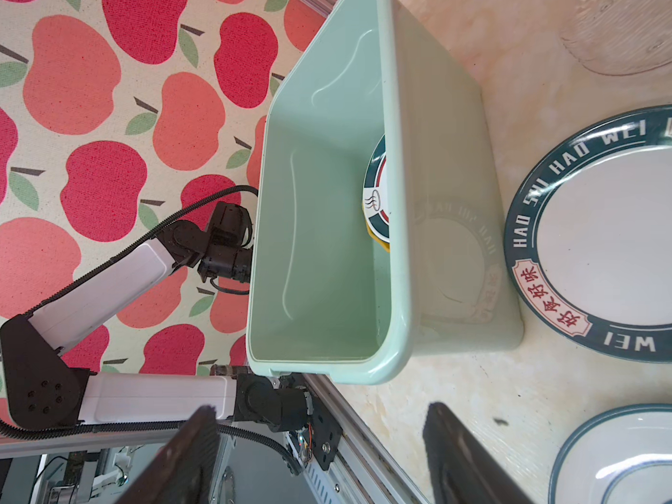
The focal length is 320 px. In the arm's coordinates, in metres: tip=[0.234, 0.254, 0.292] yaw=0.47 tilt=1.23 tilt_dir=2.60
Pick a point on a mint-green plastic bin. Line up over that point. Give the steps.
Mint-green plastic bin: at (446, 302)
Going straight down, the gripper lands at: (623, 409)
Gap right in the image ≈ -0.044 m
Gap up in the image ≈ 0.065 m
Image right, in the arm's axes = (cos(yaw), sin(yaw)) = (cos(0.47), sin(0.47)) = (0.892, 0.453)
Image up, in the arm's axes = (-sin(yaw), cos(yaw)) = (-0.453, 0.892)
Move = gap right × image right + gap up × image up = -0.044 × (0.892, 0.453) + 0.065 × (-0.453, 0.892) = (-0.069, 0.038) m
Target = tip + move = (0.234, 0.254) + (-0.069, 0.038) = (0.165, 0.292) m
Length of the move = √((-0.069)² + 0.038²) = 0.079 m
Lined up before moving (within 0.02 m)? 0.079 ≥ 0.02, so no
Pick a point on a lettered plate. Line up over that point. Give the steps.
Lettered plate: at (637, 242)
Going straight down, the gripper lands at: (623, 409)
Gap right in the image ≈ 0.043 m
Gap up in the image ≈ 0.107 m
Image right, in the arm's axes = (cos(yaw), sin(yaw)) = (cos(0.47), sin(0.47)) = (0.892, 0.453)
Image up, in the arm's axes = (-sin(yaw), cos(yaw)) = (-0.453, 0.892)
Move = gap right × image right + gap up × image up = 0.043 × (0.892, 0.453) + 0.107 × (-0.453, 0.892) = (-0.010, 0.115) m
Target = tip + move = (0.234, 0.254) + (-0.010, 0.115) = (0.224, 0.369) m
Length of the move = √((-0.010)² + 0.115²) = 0.115 m
Lined up before moving (within 0.02 m)? 0.115 ≥ 0.02, so no
